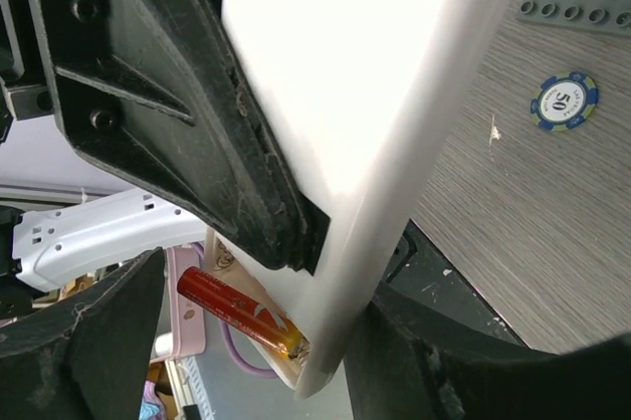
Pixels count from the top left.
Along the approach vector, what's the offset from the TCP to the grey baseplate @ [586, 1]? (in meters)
About 0.202 meters
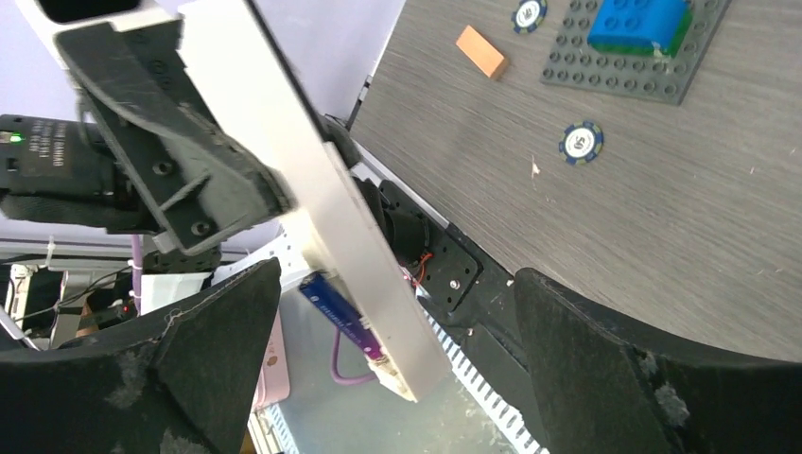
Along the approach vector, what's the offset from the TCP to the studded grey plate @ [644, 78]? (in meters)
About 0.224 meters
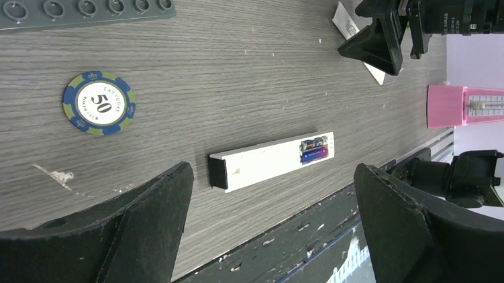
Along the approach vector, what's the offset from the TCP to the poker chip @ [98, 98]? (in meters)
About 0.050 meters
